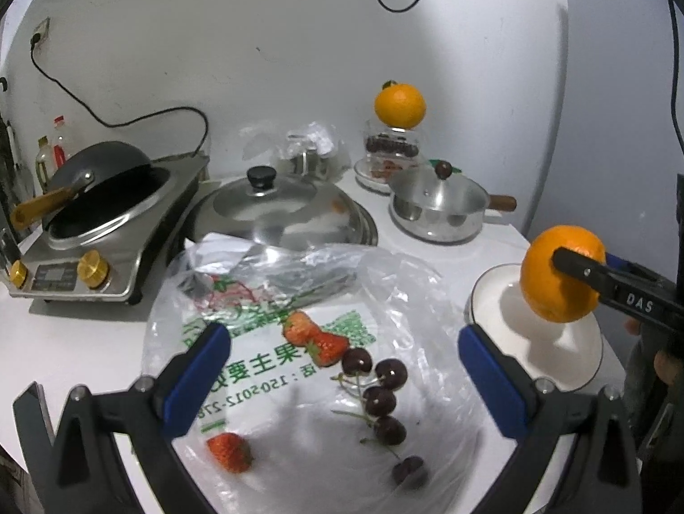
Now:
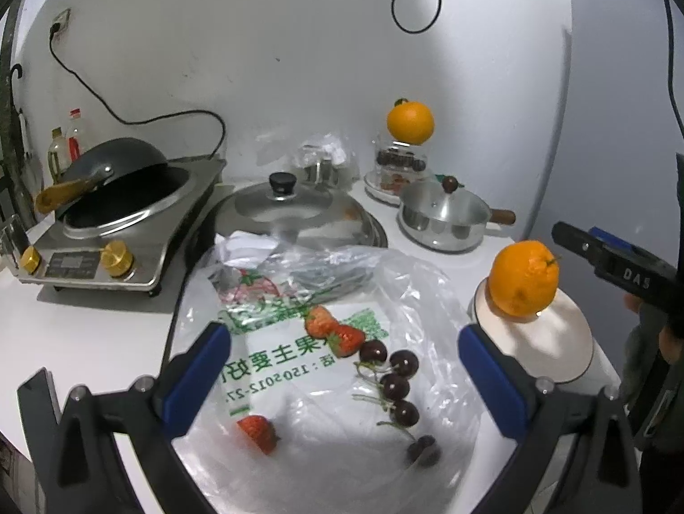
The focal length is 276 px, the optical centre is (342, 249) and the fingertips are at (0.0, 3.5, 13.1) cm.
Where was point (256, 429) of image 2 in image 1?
[227, 449]
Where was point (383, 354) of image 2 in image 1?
[367, 365]
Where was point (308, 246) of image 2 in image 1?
[288, 245]
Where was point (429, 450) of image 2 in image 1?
[416, 474]
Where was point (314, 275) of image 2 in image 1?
[293, 278]
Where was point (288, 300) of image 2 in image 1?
[266, 305]
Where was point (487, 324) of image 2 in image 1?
[487, 323]
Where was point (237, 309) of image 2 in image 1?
[213, 317]
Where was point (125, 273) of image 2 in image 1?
[101, 284]
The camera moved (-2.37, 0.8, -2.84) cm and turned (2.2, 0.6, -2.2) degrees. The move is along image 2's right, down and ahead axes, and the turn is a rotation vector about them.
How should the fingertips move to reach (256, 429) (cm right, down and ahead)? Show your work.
Match in image 1: (227, 449)
Lens distortion: too large to triangulate
Depth ≈ 16.6 cm
Right of the camera ≈ -6.4 cm
Down from the camera ≈ 13.4 cm
From the fingertips = (right, down, depth) - fingertips = (-6.4, 13.4, 16.6) - (0.0, 3.5, 13.1) = (-6.4, 9.9, 3.5) cm
Between the fingers? no
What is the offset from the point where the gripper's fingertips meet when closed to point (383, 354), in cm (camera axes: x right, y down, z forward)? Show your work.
Match in image 1: (367, 365)
Lens distortion: small
Corrected for the turn = (367, 365) rotated by (-2.2, -0.6, 2.2) degrees = (360, 378)
Parallax in y = 378 - 354 = 24 px
Pixels from centre = 378 - 249 = 129 px
Depth = (focal length · move down - pixels from centre · move ahead) / parallax = (276 · 0.8 - 129 · (-2.84)) / 24 = (220.8 - (-366.36)) / 24 = 587.16 / 24 = 24.5 cm
Right of the camera ≈ 3.9 cm
Down from the camera ≈ 10.0 cm
From the fingertips = (right, down, depth) - fingertips = (3.9, 10.0, 24.5) - (0.0, 3.5, 13.1) = (3.9, 6.5, 11.4) cm
Between the fingers? no
